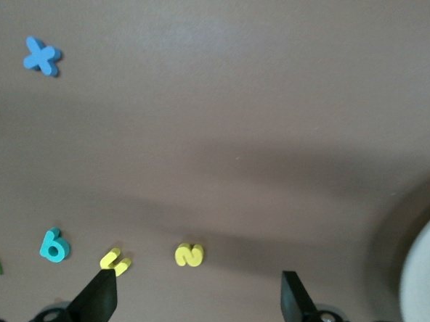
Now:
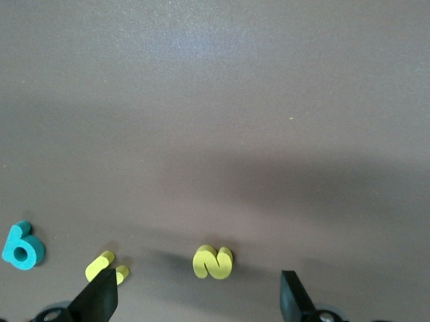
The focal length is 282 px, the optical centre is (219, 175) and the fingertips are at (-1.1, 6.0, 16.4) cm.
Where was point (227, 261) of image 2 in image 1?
[198, 253]
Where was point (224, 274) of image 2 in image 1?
[197, 262]
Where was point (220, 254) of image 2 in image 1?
[193, 249]
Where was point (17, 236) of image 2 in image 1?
[51, 238]
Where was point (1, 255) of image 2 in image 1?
[39, 252]
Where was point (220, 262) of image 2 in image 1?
[194, 254]
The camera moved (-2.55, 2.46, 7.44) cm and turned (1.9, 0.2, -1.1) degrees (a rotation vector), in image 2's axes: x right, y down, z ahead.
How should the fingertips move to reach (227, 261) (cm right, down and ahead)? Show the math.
Same point in image 1: (198, 253)
Lens distortion: small
Without the rotation = (198, 253) rotated by (-1.9, -0.2, 1.1) degrees = (195, 263)
Parallax in x = 195 − 227 = -32 px
Pixels from centre = 195 − 219 = -24 px
Depth = (focal length × move right − pixels from centre × move ahead) / parallax = (282 × (-2.55) − (-24) × 7.44) / (-32) = (-719.1 − (-178.56)) / (-32) = -540.54 / (-32) = 16.9 cm
Right of the camera = (x − centre x) × depth / focal length = (227 − 219) × 16.9 / 282 = 0.5 cm
Down from the camera = (y − centre y) × depth / focal length = (261 − 175) × 16.9 / 282 = 5.2 cm
Offset = (right, down, depth) − fingertips = (0.5, 5.2, 16.9) − (-1.1, 6.0, 16.4) = (1.6, -0.8, 0.5) cm
Is that point where the fingertips would close? maybe
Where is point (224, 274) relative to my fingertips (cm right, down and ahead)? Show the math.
Same point in image 1: (197, 262)
Lens distortion: small
Without the rotation = (197, 262) rotated by (-1.9, -0.2, 1.1) degrees = (194, 272)
Parallax in x = 194 − 224 = -30 px
Pixels from centre = 194 − 219 = -25 px
Depth = (focal length × move right − pixels from centre × move ahead) / parallax = (282 × (-2.55) − (-25) × 7.44) / (-30) = (-719.1 − (-186)) / (-30) = -533.1 / (-30) = 17.8 cm
Right of the camera = (x − centre x) × depth / focal length = (224 − 219) × 17.8 / 282 = 0.3 cm
Down from the camera = (y − centre y) × depth / focal length = (274 − 175) × 17.8 / 282 = 6.2 cm
Offset = (right, down, depth) − fingertips = (0.3, 6.2, 17.8) − (-1.1, 6.0, 16.4) = (1.4, 0.2, 1.4) cm
Is that point where the fingertips would close? maybe
